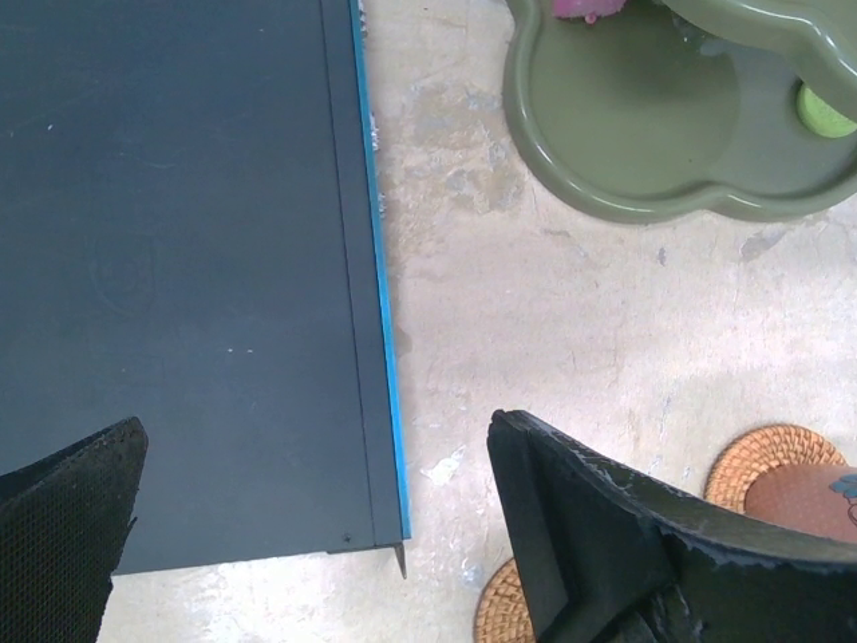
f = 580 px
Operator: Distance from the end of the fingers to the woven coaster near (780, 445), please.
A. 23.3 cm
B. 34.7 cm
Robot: B.
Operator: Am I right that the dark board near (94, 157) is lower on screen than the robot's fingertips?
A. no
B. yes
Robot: A.
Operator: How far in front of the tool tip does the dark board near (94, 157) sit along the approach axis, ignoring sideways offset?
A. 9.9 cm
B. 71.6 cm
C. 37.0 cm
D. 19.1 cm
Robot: D.
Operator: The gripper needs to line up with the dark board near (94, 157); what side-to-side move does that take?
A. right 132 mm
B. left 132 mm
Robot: B.
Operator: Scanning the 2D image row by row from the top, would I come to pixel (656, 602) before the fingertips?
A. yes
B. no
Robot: B.
